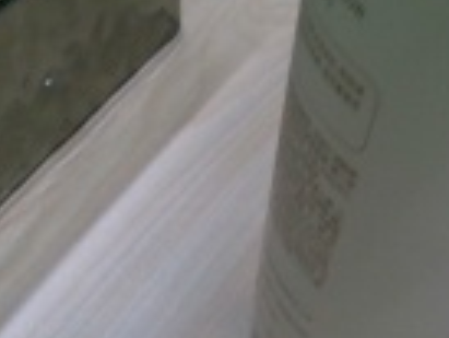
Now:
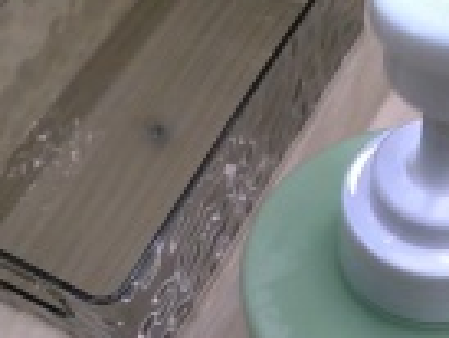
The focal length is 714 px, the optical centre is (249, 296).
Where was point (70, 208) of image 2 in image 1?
out of view
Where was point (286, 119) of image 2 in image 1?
[28, 124]
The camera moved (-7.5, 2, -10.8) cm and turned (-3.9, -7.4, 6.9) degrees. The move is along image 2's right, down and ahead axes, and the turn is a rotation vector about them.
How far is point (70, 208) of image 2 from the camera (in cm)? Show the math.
In image 1: out of view, so can't triangulate
Depth by eye ≈ 39.5 cm
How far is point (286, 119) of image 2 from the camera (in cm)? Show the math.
In image 1: (28, 124)
Lens distortion: small
Corrected for the turn = (28, 124) rotated by (3.9, 7.4, -6.9) degrees = (101, 100)
Shift in x = 101 - 286 = -185 px
Pixels from centre = 101 - 249 = -148 px
Depth = (focal length * move right - pixels from centre * move ahead) / shift = (714 * (-7.5) - (-148) * (-10.8)) / (-185) = (-5355 - 1598.4) / (-185) = -6953.4 / (-185) = 37.6 cm
